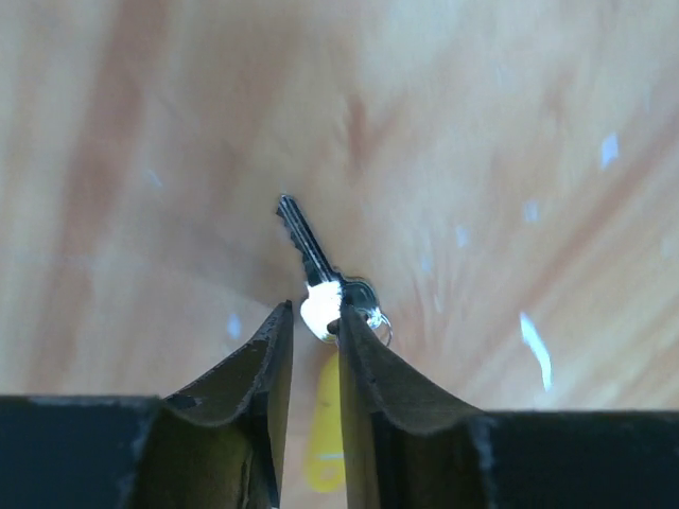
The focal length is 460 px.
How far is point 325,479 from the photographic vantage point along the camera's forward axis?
190 mm

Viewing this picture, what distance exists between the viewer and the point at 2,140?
122 mm

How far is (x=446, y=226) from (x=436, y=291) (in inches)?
0.90

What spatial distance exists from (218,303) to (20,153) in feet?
0.233

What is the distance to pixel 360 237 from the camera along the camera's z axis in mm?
141

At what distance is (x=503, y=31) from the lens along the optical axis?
0.118 metres

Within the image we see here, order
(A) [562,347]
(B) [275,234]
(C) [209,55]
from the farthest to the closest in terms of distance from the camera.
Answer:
(A) [562,347], (B) [275,234], (C) [209,55]

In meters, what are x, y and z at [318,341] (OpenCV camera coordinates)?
(-0.007, 0.030, 0.157)

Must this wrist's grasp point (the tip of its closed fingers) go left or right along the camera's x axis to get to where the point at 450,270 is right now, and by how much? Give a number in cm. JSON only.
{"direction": "right", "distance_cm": 4.3}

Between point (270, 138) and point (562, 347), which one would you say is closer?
point (270, 138)

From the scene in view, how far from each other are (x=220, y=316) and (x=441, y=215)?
3.09 inches

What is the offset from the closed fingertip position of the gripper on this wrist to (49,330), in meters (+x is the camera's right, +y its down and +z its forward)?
(-0.091, 0.007, 0.002)

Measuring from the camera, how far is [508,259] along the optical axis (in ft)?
0.483

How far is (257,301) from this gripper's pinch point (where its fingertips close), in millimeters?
20

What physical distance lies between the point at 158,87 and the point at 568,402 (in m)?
0.177

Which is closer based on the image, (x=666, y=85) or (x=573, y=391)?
(x=666, y=85)

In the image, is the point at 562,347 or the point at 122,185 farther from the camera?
the point at 562,347

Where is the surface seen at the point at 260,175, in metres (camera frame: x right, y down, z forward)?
(-0.023, -0.023, 0.131)

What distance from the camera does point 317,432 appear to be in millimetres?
177

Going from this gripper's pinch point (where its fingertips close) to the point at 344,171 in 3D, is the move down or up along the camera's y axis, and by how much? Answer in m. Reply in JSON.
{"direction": "up", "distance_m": 0.043}

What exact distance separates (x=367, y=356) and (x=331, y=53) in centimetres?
7.6

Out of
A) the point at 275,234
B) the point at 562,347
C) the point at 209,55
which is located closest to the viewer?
the point at 209,55

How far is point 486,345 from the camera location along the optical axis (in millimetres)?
162

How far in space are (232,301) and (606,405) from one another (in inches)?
5.77

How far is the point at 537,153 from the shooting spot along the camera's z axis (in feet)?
0.434

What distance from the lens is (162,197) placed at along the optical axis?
0.132m

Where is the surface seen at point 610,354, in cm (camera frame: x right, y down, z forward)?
(9.7, 3.6, 16.7)
